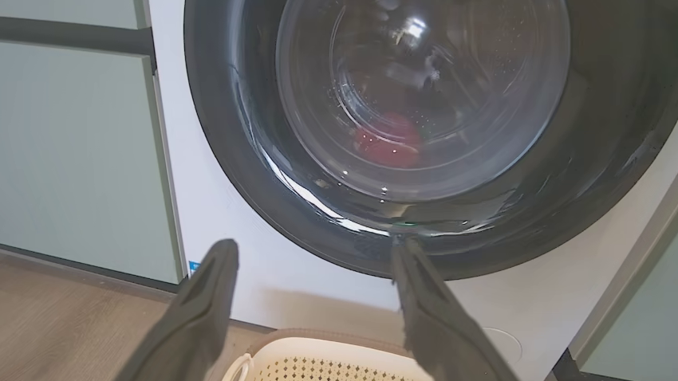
Estimate the distance between the camera and the clothes at (388, 143). Reply in plain English.

The camera is 47.7cm from the clothes at (388, 143).

Which of the washing machine door at (616, 128) and the teal cabinets at (18, 128) is at the greater distance from the camera? Reply in plain English.

It would be the teal cabinets.

what depth is the spot at (320, 347) at
Reply in plain English.

Its depth is about 52.8cm.

Which sits closer to the camera, the spot at (653, 231) or the spot at (522, 56), in this frame? Reply in plain English.

Pretty sure it's the spot at (522, 56).

Under 20cm from the camera, the spot at (532, 154)? Answer yes or no.

no

Need depth of the spot at (398, 178) from the camera. Reply in plain English.

That's 48.8cm.

